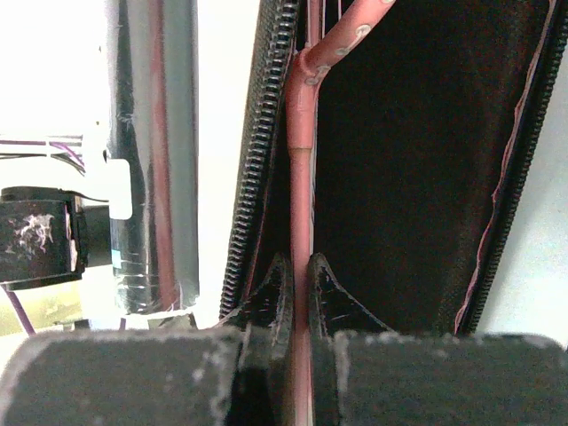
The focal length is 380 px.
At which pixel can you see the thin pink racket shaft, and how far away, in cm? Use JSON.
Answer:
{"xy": [300, 204], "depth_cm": 12.7}

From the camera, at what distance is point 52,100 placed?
628 millimetres

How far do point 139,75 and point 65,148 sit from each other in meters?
0.504

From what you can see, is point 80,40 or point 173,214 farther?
point 80,40

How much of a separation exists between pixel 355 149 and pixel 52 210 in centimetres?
29.3

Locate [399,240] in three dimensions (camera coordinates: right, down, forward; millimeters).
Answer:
(52, 12, 168)

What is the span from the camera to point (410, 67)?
0.152 m

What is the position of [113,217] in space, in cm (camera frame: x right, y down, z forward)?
(-13.1, 0.4, 29.9)

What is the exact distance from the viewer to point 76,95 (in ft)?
2.081

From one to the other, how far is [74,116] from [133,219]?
1.586ft

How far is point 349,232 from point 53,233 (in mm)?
283

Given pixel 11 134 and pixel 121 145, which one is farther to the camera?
pixel 11 134

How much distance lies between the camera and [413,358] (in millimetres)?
32

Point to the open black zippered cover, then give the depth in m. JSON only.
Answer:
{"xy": [404, 160], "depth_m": 0.161}

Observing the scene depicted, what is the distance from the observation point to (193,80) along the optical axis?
304 millimetres

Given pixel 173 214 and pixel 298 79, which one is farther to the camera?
pixel 173 214

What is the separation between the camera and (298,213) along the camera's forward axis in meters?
0.127

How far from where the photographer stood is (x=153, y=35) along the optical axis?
0.284 metres

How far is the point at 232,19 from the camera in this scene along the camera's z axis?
0.852 ft
